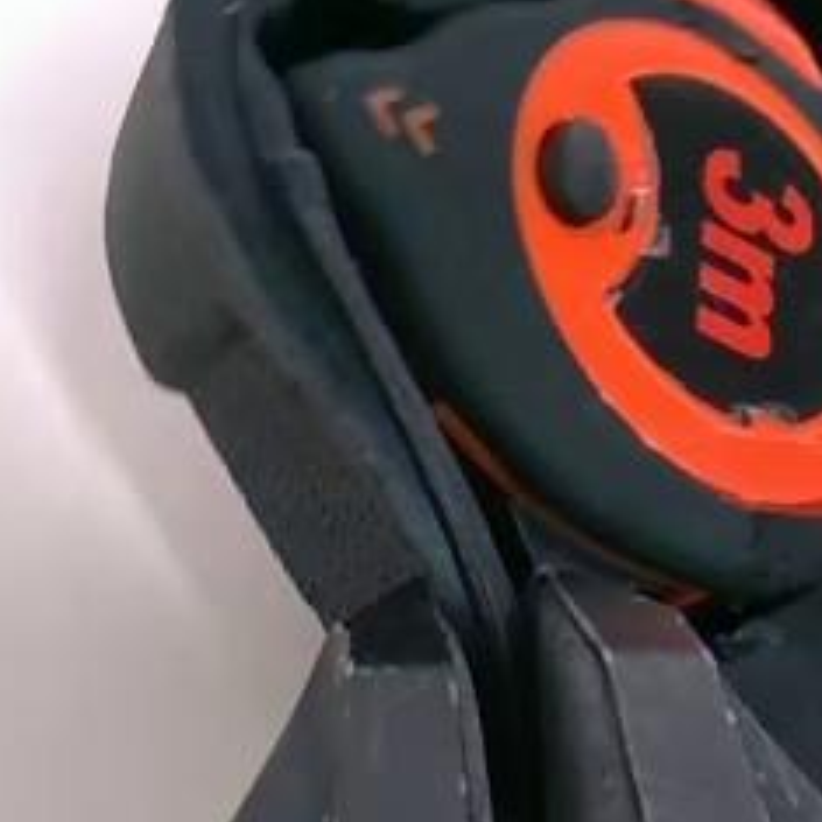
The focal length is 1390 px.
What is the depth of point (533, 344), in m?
0.09
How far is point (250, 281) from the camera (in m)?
0.08
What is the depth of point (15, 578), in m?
0.14
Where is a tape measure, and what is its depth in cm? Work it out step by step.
Pixel: (624, 218)
Opposite edges: (516, 0), (807, 582)
Apparent span = sqrt((807 - 516)^2 + (582 - 0)^2) = 651 px
True span ≈ 4.4 cm
Distance = focal length * true span / apparent span = 1390 * 4.4 / 651 = 9.4 cm
